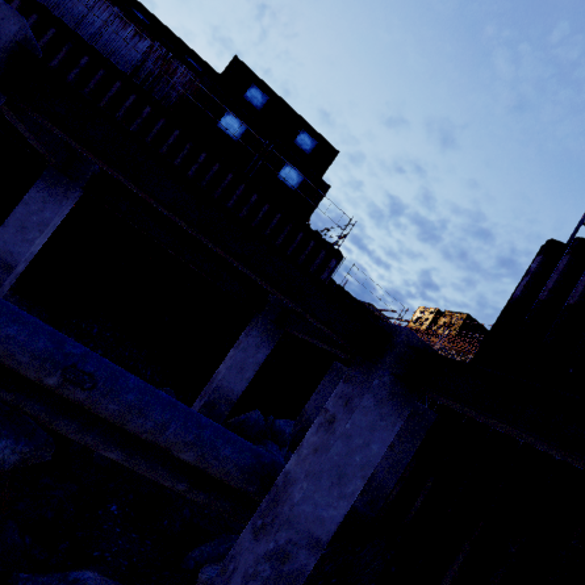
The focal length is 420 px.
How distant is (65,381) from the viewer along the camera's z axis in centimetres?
534

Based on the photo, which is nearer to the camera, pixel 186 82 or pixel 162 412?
pixel 162 412

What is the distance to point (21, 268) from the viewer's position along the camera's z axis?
8.08 m

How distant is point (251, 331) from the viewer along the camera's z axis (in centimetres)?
924

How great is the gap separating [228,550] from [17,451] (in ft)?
11.4

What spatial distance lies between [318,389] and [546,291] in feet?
33.7

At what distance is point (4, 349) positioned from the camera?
5.10 m

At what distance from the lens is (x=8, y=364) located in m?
5.22

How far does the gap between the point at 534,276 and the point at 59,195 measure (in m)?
8.56

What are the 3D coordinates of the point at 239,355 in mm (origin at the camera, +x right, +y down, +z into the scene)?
(-1160, 1393, 9159)

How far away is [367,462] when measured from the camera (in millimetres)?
4571

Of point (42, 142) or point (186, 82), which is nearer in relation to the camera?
point (42, 142)

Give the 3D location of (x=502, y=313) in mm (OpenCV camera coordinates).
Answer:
(3528, 364, 7093)

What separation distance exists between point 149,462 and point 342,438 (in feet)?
11.3

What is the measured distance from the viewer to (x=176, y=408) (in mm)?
5979

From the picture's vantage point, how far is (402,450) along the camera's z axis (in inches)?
421

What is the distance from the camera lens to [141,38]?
14.7m

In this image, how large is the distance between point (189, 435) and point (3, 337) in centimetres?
268

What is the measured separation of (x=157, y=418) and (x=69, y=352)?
1.45m

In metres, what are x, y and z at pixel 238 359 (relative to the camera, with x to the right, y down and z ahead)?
(-1.19, 1.48, 9.16)
